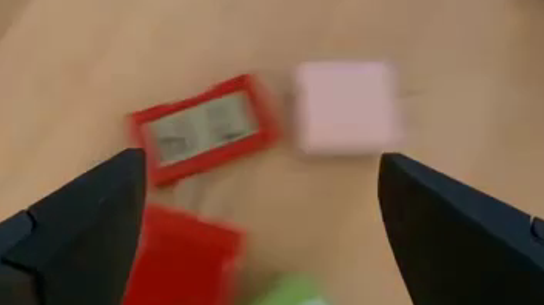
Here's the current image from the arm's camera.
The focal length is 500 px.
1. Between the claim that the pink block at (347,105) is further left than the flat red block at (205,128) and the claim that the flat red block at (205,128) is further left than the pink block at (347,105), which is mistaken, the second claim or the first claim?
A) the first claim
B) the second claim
A)
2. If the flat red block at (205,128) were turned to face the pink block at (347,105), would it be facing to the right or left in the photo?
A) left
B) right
B)
